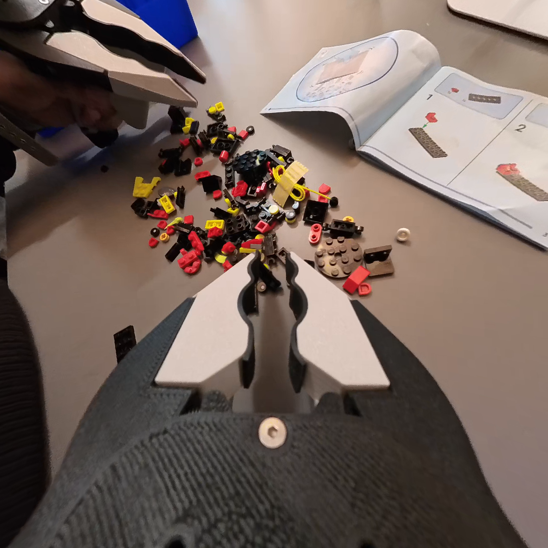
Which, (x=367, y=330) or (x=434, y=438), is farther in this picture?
(x=367, y=330)

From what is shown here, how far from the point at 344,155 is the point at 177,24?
0.31 metres

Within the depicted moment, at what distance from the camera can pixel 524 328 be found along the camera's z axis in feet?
0.40

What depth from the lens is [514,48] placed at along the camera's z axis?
183mm

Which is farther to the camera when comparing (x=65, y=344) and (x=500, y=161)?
(x=65, y=344)

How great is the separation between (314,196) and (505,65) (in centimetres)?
18.0

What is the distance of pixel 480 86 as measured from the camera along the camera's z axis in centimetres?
17.6

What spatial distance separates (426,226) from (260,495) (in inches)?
6.64

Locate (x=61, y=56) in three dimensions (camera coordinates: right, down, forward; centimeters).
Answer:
(-15.2, -15.6, 16.5)

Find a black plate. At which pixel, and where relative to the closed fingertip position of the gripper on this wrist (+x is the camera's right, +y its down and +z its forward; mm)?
(124, 341), offset (-116, 67, 26)

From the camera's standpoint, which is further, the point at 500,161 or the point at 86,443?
the point at 500,161

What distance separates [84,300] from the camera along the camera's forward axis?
208 mm

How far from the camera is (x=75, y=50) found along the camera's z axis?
169 mm

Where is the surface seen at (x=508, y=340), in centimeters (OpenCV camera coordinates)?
(12.4, 3.5, 12.2)

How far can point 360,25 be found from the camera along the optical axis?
0.790 feet

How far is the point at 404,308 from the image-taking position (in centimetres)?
14.0

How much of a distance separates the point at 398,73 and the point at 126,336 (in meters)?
0.29

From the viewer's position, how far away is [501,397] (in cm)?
11.4
